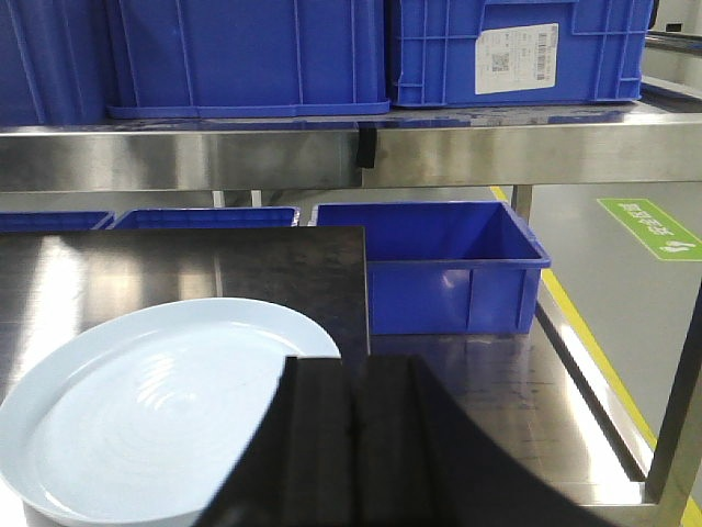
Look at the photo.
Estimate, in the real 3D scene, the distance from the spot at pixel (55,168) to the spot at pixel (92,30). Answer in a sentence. It comes to 19.3 centimetres.
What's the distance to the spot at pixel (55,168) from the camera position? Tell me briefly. Approximately 53.1 centimetres.
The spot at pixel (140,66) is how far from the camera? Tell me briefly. 65.3 centimetres.
